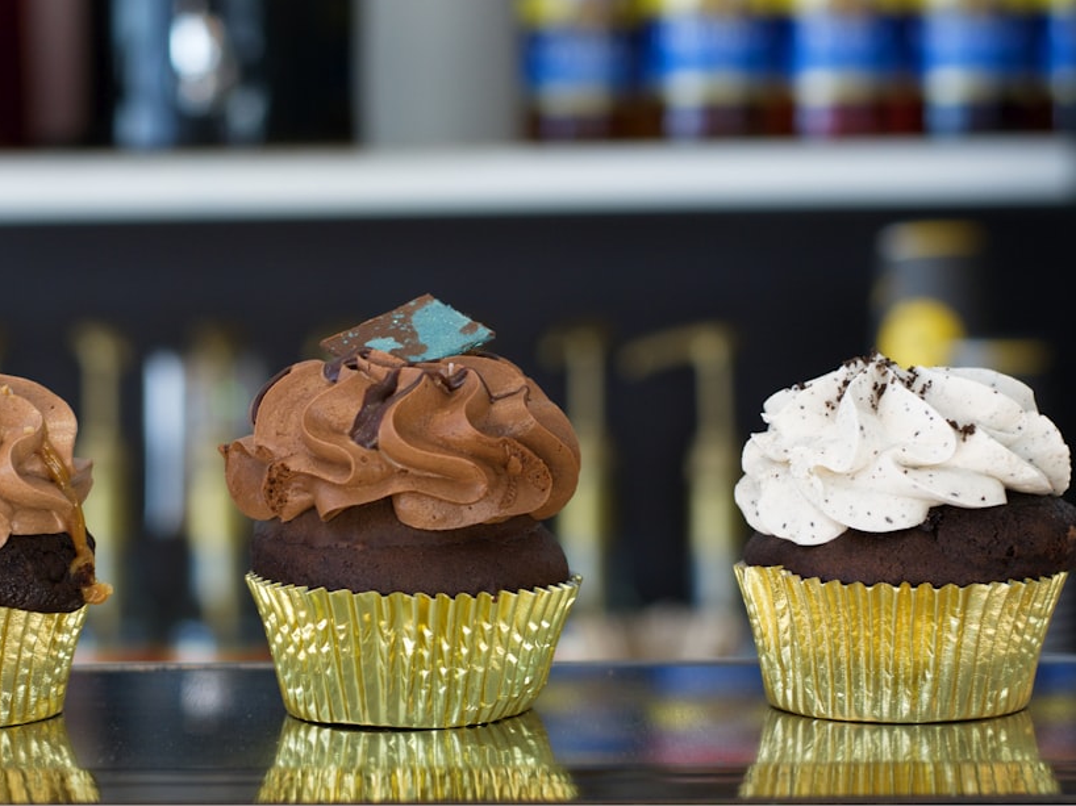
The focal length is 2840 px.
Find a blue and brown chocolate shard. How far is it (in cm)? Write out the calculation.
Location: (413, 333)
Edges: (322, 339), (491, 330)
Span in the image = sqrt((491 - 322)^2 + (339 - 330)^2) = 169 px
Physical span ≈ 3.7 cm
Depth = focal length * physical span / span in the image = 2840 * 3.7 / 169 = 62.2 cm
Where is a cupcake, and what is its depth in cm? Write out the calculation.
Location: (408, 525)
Edges: (400, 308), (416, 726)
Span in the image = sqrt((416 - 400)^2 + (726 - 308)^2) = 418 px
Physical span ≈ 8.9 cm
Depth = focal length * physical span / span in the image = 2840 * 8.9 / 418 = 60.5 cm
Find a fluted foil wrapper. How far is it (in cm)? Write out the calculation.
Location: (897, 644)
Edges: (755, 642), (1037, 650)
Span in the image = sqrt((1037 - 755)^2 + (650 - 642)^2) = 282 px
Physical span ≈ 6.0 cm
Depth = focal length * physical span / span in the image = 2840 * 6.0 / 282 = 60.4 cm
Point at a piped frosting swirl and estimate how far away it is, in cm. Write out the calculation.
Location: (404, 441)
Edges: (225, 446), (578, 443)
Span in the image = sqrt((578 - 225)^2 + (446 - 443)^2) = 353 px
Physical span ≈ 7.5 cm
Depth = focal length * physical span / span in the image = 2840 * 7.5 / 353 = 60.3 cm
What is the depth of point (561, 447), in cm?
60.6
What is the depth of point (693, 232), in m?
0.903
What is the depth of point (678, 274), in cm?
90.8
